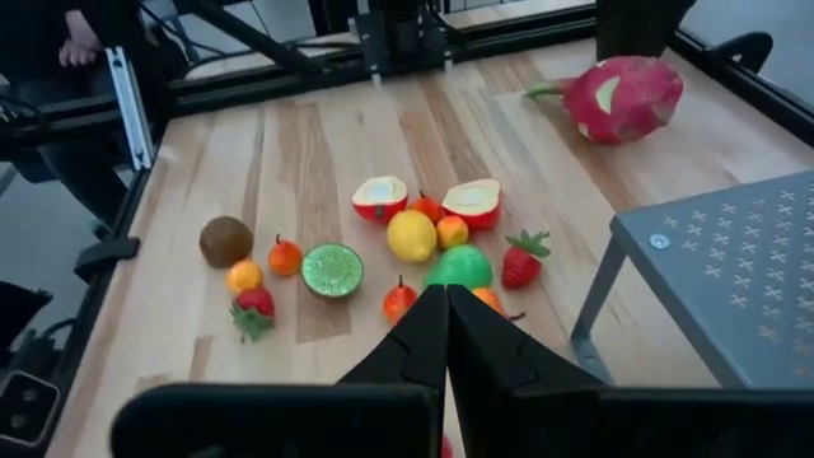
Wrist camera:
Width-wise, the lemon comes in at 0.044m.
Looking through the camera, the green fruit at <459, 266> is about 0.345m away.
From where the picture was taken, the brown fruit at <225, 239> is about 0.387m away.
